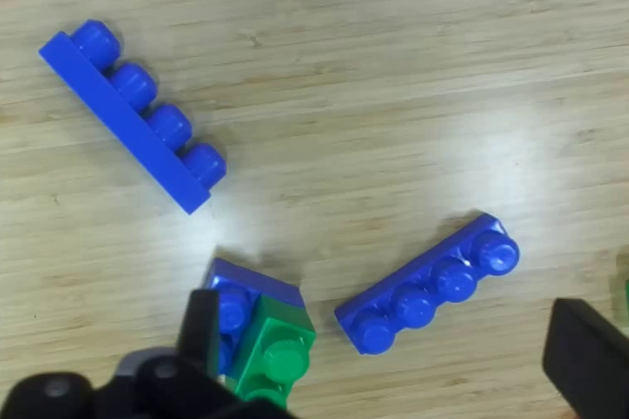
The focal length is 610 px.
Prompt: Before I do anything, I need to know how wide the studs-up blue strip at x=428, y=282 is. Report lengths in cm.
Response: 3.6cm.

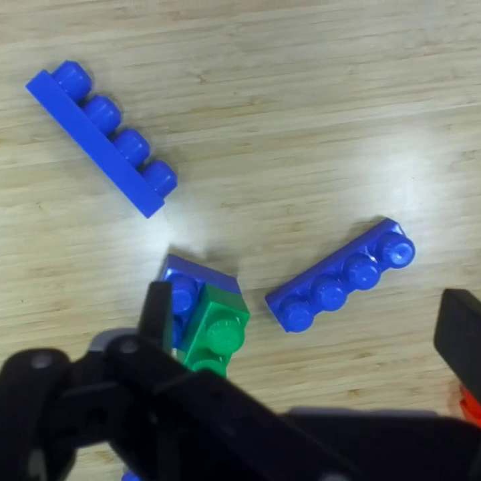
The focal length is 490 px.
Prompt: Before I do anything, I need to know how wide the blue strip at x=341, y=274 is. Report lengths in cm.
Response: 3.5cm.

